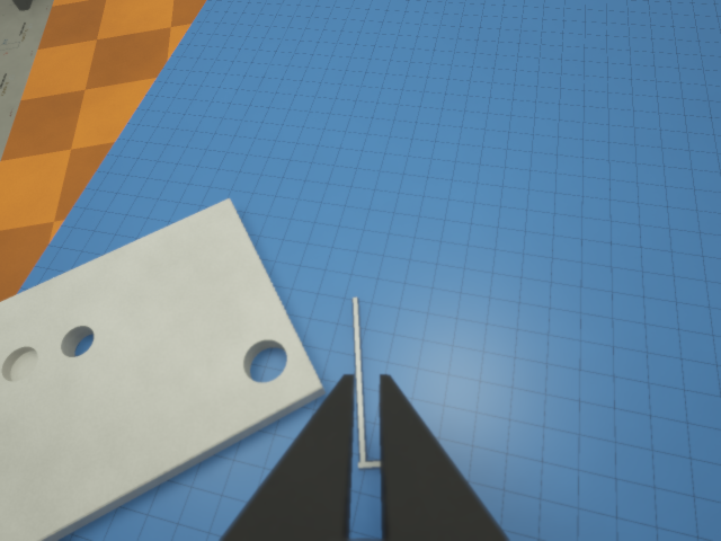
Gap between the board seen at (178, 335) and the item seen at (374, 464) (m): 0.011
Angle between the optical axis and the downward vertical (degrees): 30
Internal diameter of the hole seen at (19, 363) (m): 0.014
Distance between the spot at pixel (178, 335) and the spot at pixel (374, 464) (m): 0.086
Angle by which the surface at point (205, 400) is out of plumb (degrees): 90
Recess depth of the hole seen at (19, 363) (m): 0.004
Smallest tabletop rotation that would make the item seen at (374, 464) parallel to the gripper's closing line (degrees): 86
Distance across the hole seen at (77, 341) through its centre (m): 0.013
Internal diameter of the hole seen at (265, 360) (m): 0.016
